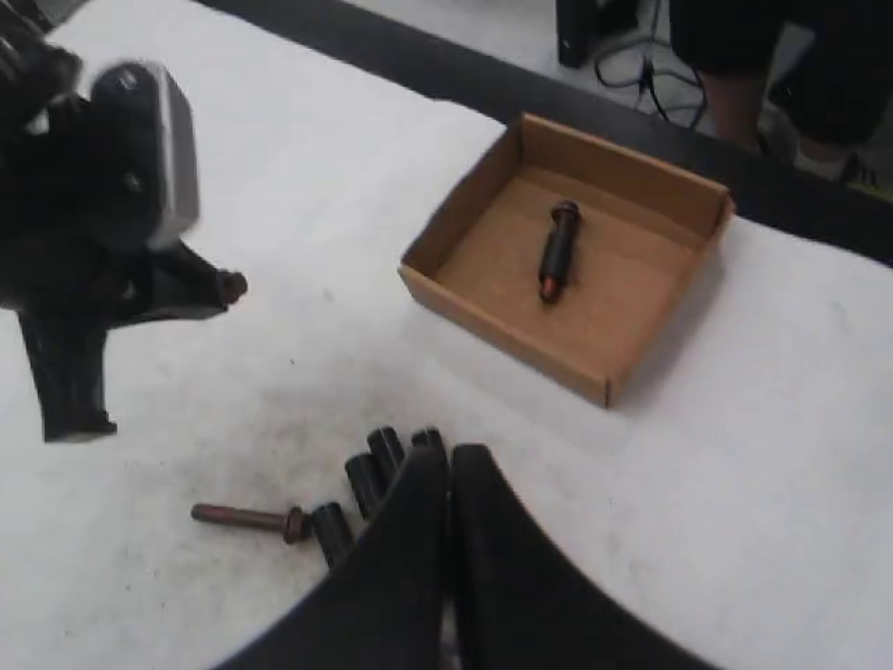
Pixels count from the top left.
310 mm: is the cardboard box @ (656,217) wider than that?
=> No.
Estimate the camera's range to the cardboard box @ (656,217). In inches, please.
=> The cardboard box @ (656,217) sits about 18.0 in away.
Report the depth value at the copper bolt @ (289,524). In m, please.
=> The depth is 0.378 m.
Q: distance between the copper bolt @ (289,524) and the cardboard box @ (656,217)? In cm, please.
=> Around 29.9 cm, point to point.
